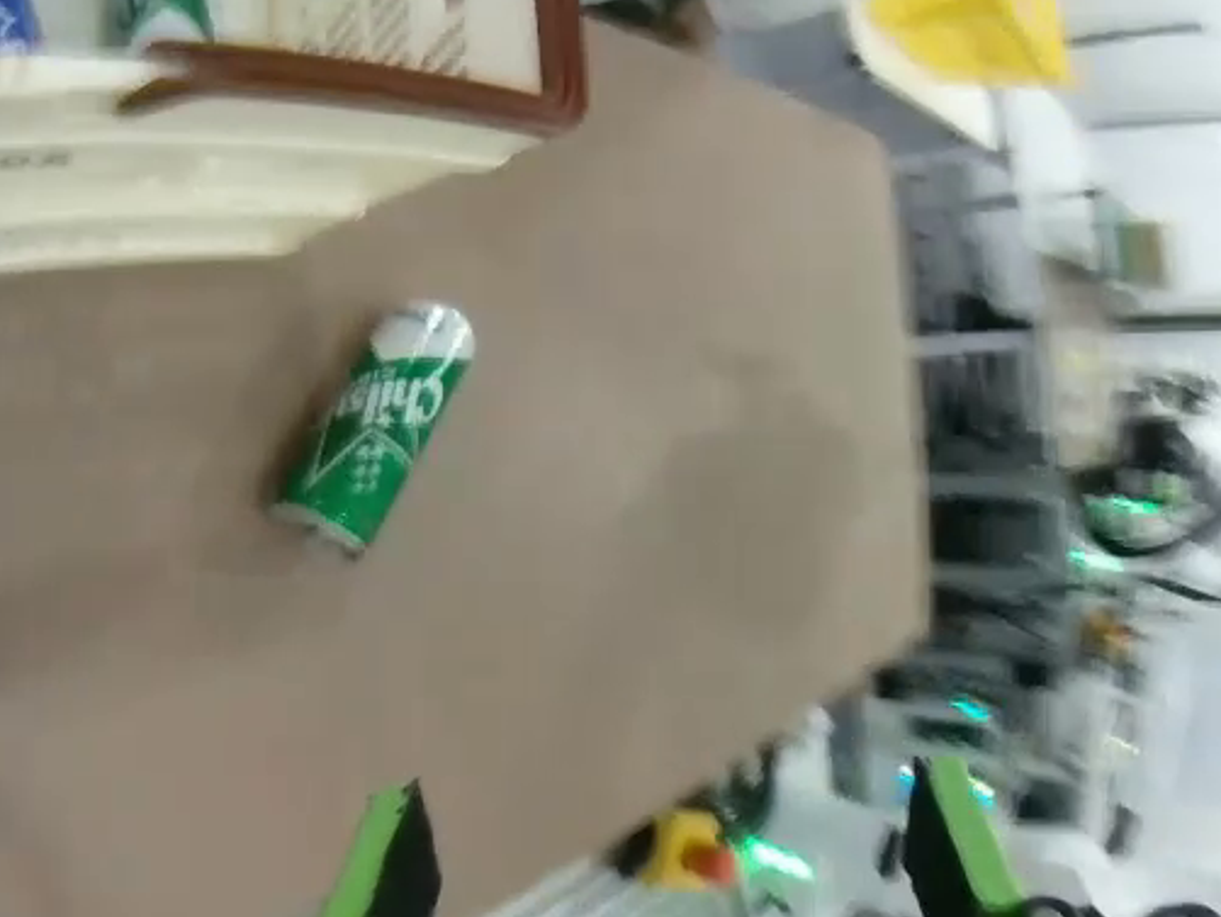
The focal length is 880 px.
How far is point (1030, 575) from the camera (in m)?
2.357
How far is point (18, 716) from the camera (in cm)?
32.2
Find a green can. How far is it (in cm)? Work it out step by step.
Pixel: (344, 482)
Edge pixels: (341, 398), (423, 445)
Size in pixels = sqrt((423 - 341)^2 + (445 - 398)^2) = 95 px
Actual size: about 4.7 cm
Distance = focal length * actual size / size in pixels = 880 * 4.7 / 95 = 43.5 cm
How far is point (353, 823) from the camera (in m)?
0.458
